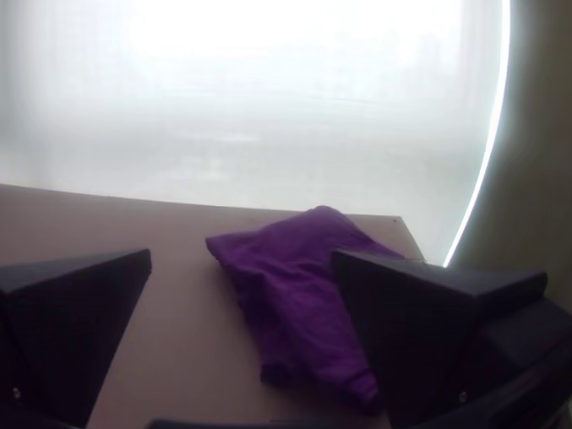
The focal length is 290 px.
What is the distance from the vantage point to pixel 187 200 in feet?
2.297

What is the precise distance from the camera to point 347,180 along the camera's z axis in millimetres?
680

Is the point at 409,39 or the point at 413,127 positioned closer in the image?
the point at 409,39

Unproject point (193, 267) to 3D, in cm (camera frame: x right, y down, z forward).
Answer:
(-13.5, 8.1, 41.5)

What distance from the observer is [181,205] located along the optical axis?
1.816 feet

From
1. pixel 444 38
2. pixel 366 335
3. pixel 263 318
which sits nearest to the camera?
pixel 366 335

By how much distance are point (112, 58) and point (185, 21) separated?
198 mm

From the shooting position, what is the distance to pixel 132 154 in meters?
0.633

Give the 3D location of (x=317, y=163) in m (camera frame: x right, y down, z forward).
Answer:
(0.073, -0.116, 0.657)

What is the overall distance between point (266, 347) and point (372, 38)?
0.593 m

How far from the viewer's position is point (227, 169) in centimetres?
65.9

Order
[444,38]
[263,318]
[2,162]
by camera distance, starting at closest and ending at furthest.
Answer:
[263,318] < [444,38] < [2,162]

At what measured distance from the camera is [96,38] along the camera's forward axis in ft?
1.565

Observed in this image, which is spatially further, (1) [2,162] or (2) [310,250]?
(1) [2,162]

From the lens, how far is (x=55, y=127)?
1.909 ft

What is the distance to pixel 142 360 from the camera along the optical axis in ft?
0.887

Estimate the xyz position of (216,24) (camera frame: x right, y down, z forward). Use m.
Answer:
(-0.132, -0.392, 0.493)

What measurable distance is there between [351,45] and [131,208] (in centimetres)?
56.8

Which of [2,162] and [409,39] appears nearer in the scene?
[409,39]

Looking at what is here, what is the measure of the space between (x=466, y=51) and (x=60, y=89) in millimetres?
1030

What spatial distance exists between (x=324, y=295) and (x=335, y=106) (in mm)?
418

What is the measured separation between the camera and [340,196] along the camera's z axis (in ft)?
2.298

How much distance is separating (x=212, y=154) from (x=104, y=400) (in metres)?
0.548
